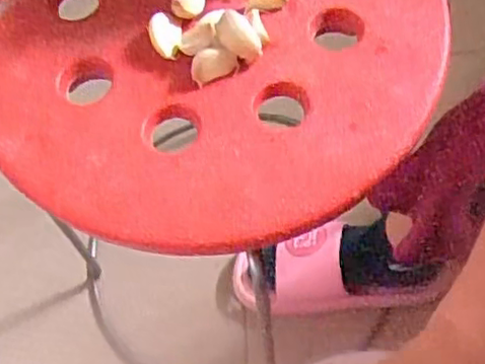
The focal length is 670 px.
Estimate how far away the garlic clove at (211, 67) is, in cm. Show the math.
Edges: (190, 75), (236, 56)
Actual size ≈ 2.9 cm
Apparent size = √((236 - 190)² + (75 - 56)²) = 50 px
Depth = focal length · actual size / apparent size = 670 · 2.9 / 50 = 38.9 cm
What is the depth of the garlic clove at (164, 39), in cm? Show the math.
Edges: (165, 13), (165, 59)
Actual size ≈ 2.7 cm
Apparent size = 59 - 13 = 46 px
Depth = focal length · actual size / apparent size = 670 · 2.7 / 46 = 39.3 cm
